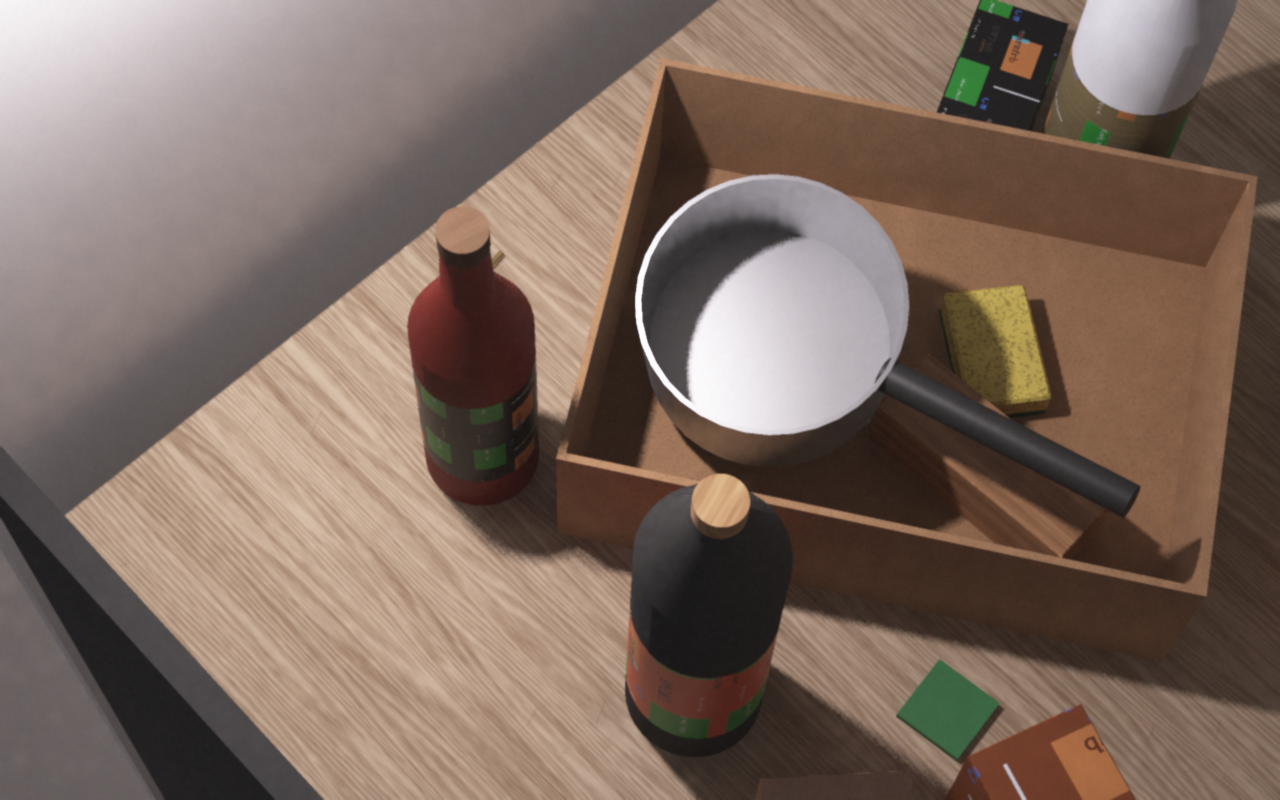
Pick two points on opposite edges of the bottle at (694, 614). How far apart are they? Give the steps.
True span ≈ 8.6 cm
Endpoints: (629, 610), (780, 620)
Span in the image = √((780 - 629)² + (620 - 610)²) = 151 px
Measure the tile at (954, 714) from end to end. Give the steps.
True span ≈ 4.6 cm
Endpoints: (918, 687), (977, 731)
Span in the image = √((977 - 918)² + (731 - 687)²) = 74 px
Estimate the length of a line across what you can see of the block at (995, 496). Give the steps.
True span ≈ 16.2 cm
Endpoints: (870, 432), (1084, 543)
Span in the image = √((1084 - 870)² + (543 - 432)²) = 241 px
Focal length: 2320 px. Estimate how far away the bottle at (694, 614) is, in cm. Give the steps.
Depth = focal length × true span / span in the image = 2320 × 8.6 / 151 = 132.1 cm
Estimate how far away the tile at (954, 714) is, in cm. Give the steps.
Depth = focal length × true span / span in the image = 2320 × 4.6 / 74 = 144.2 cm
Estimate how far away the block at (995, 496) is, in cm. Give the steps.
Depth = focal length × true span / span in the image = 2320 × 16.2 / 241 = 156.0 cm
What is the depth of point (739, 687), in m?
1.355
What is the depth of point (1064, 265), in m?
1.619
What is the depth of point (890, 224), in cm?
163.0
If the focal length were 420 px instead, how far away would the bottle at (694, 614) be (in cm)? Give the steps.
Depth = focal length × true span / span in the image = 420 × 8.6 / 151 = 23.9 cm
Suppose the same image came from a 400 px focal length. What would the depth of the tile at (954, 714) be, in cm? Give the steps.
Depth = focal length × true span / span in the image = 400 × 4.6 / 74 = 24.9 cm
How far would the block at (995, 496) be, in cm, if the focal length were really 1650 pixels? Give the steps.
Depth = focal length × true span / span in the image = 1650 × 16.2 / 241 = 110.9 cm
